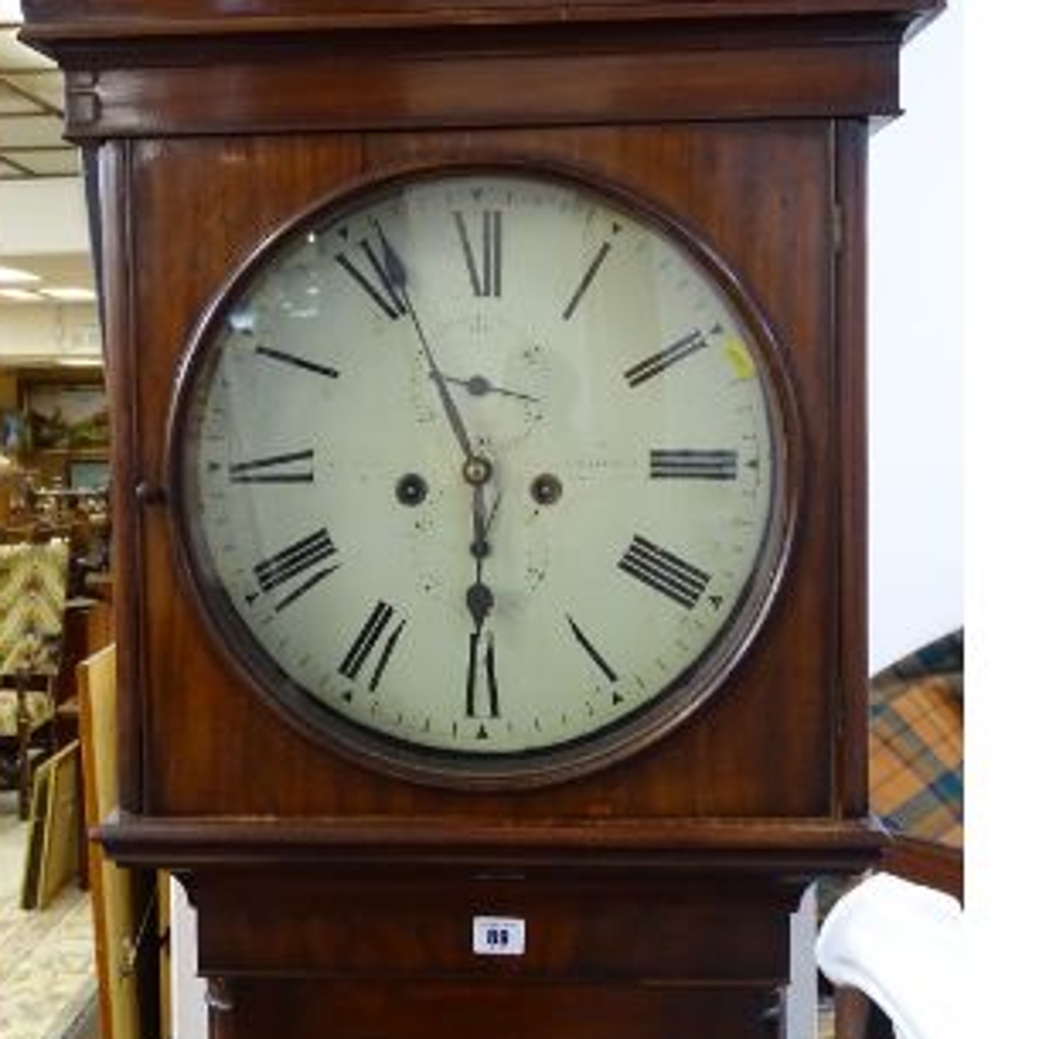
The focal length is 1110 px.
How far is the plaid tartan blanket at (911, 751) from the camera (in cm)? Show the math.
Endpoints: (960, 628), (958, 849)
True size ≈ 27.9 cm
Apparent size = √((960 - 958)² + (849 - 628)²) = 221 px
Depth = focal length × true size / apparent size = 1110 × 27.9 / 221 = 140.1 cm
